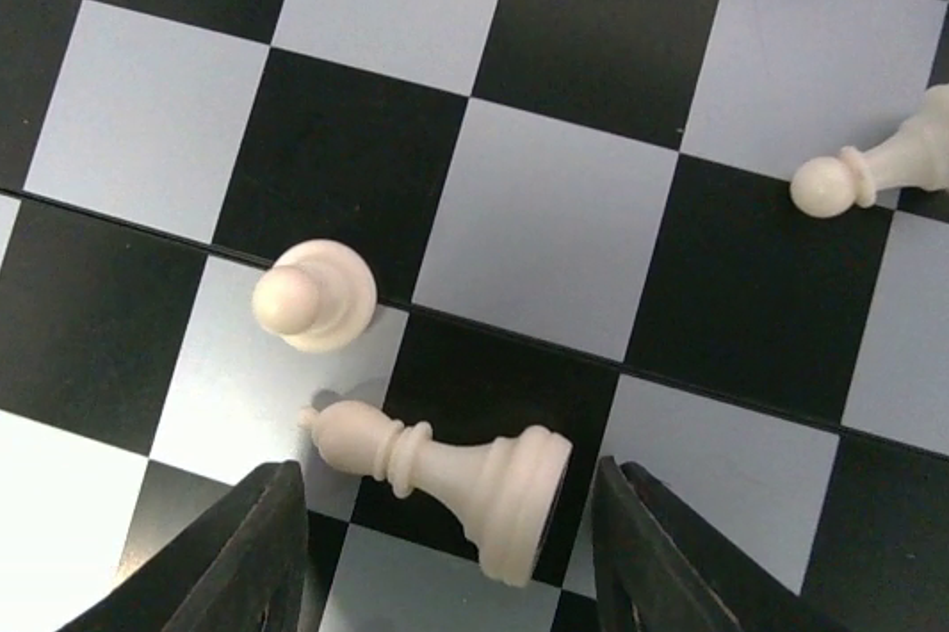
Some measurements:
Operator: In which direction and by how much should the end effector translate sideways to align with the white pawn located at [314, 296] (cm)? Tell me briefly.
Robot: 1.6 centimeters to the left, more or less.
Operator: depth from camera for the white bishop located at [449, 470]
I need it in cm. Tell me briefly.
Robot: Its depth is about 9.3 centimeters.
Operator: What's the left-right and up-down distance between where the gripper is pointing and the white bishop located at [449, 470] (cm)? Use a full sentence.
Robot: Move 0.0 centimeters to the right and 0.6 centimeters up to align with the white bishop located at [449, 470].
Operator: how much up/down does the arm need to go, in the gripper's own frame, to face the white pawn located at [314, 296] straight on
I need it in cm. Tell me briefly.
Robot: Looks like 3.3 centimeters up.
